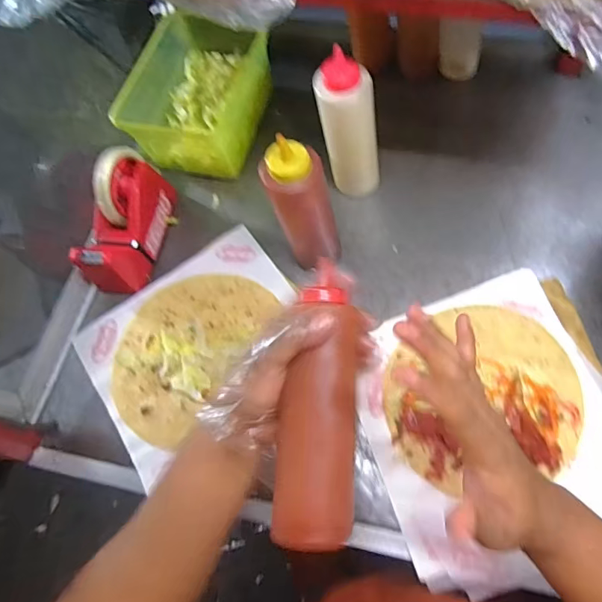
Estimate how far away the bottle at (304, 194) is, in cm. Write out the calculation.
Endpoints: (279, 134), (330, 261)
True size ≈ 15.0 cm
Apparent size = √((330 − 279)² + (261 − 134)²) = 137 px
Focal length ≈ 470 px
Distance from the camera = focal length × true size / apparent size = 470 × 15.0 / 137 = 51.5 cm
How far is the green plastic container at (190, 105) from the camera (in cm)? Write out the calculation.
Endpoints: (214, 23), (163, 169)
True size ≈ 21.9 cm
Apparent size = √((214 − 163)² + (169 − 23)²) = 155 px
Distance from the camera = focal length × true size / apparent size = 470 × 21.9 / 155 = 66.4 cm
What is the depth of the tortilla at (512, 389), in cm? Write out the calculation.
Endpoints: (380, 401), (583, 401)
True size ≈ 22.0 cm
Apparent size = 583 − 380 = 203 px
Distance from the camera = focal length × true size / apparent size = 470 × 22.0 / 203 = 50.9 cm
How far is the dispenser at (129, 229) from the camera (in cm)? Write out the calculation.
Endpoints: (142, 156), (102, 292)
True size ≈ 17.4 cm
Apparent size = √((142 − 102)² + (292 − 156)²) = 142 px
Distance from the camera = focal length × true size / apparent size = 470 × 17.4 / 142 = 57.6 cm
